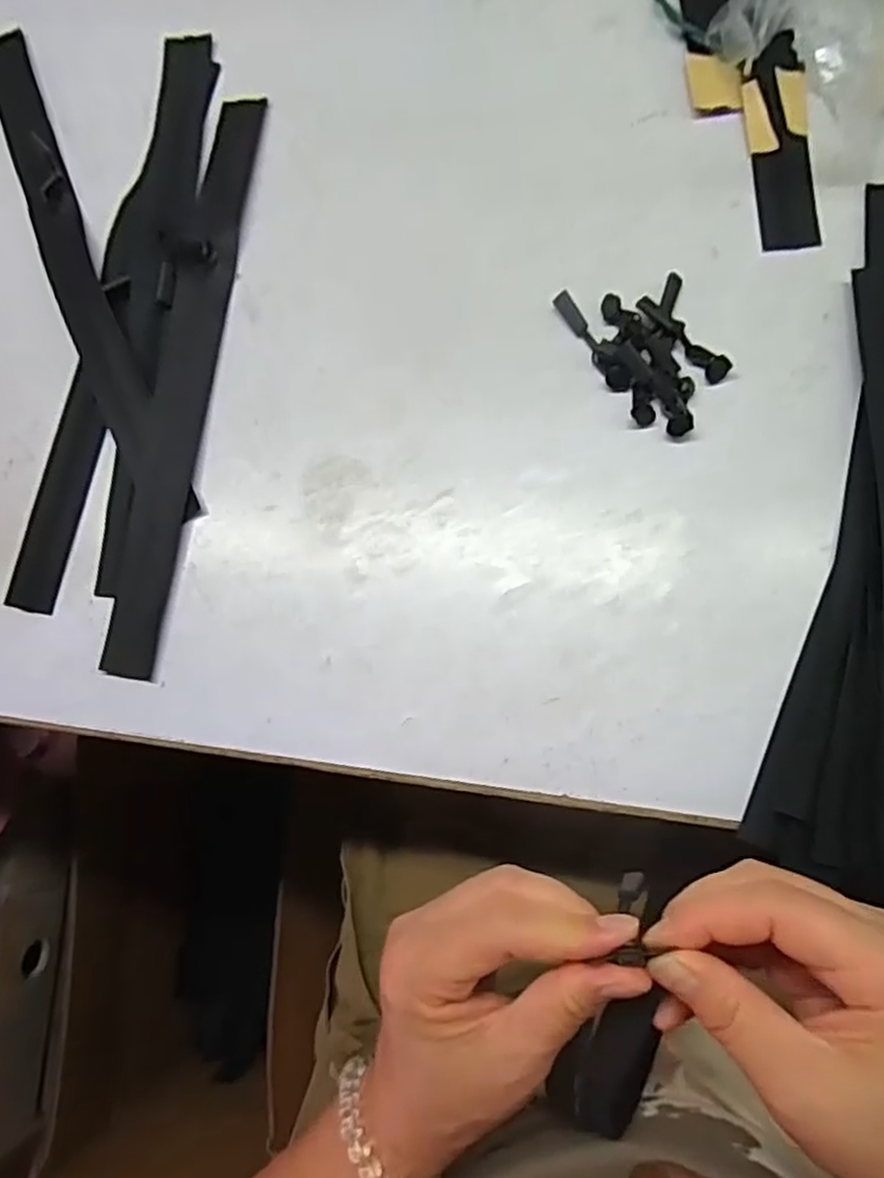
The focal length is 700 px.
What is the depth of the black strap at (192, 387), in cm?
40.0
